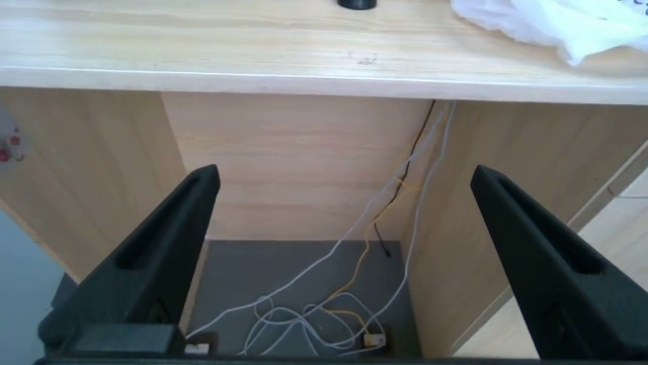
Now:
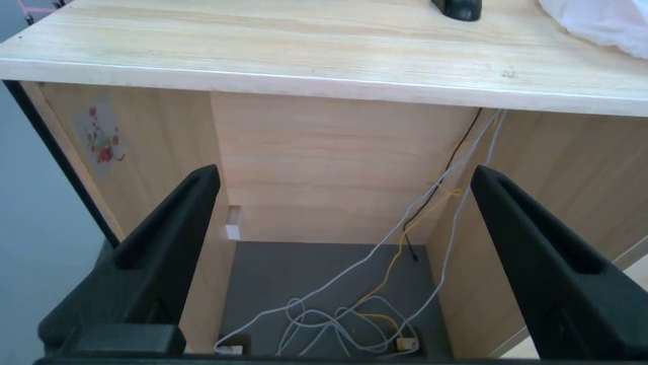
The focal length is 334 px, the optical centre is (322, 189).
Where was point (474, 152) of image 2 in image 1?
[432, 145]
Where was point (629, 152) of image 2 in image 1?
[551, 139]
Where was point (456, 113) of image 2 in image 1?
[406, 105]
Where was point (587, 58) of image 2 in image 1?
[467, 43]
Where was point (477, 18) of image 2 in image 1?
[371, 6]
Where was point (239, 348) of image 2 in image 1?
[205, 346]
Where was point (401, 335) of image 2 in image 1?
[367, 330]
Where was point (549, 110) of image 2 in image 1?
[407, 95]
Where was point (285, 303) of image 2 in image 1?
[253, 301]
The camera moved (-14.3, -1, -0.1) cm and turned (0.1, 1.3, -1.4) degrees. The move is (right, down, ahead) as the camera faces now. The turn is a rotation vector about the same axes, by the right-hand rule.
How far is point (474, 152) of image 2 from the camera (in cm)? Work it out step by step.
Match in image 1: (432, 145)
Lens distortion: small
Corrected for the turn = (432, 145) rotated by (-0.1, -1.3, 1.4) degrees = (425, 148)
Disparity in x = 425 − 474 = -49 px
Pixels from centre = 425 − 322 = 103 px
Depth = (focal length × move right − pixels from centre × move ahead) ÷ disparity = (334 × (-14.3) − 103 × (-0.1)) ÷ (-49) = (-4776.2 − (-10.3)) ÷ (-49) = -4765.9 ÷ (-49) = 97.3 cm
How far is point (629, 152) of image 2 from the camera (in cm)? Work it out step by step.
Match in image 1: (551, 139)
Lens distortion: small
Corrected for the turn = (551, 139) rotated by (-0.1, -1.3, 1.4) degrees = (541, 146)
Disparity in x = 541 − 629 = -88 px
Pixels from centre = 541 − 322 = 219 px
Depth = (focal length × move right − pixels from centre × move ahead) ÷ disparity = (334 × (-14.3) − 219 × (-0.1)) ÷ (-88) = (-4776.2 − (-21.9)) ÷ (-88) = -4754.3 ÷ (-88) = 54.0 cm
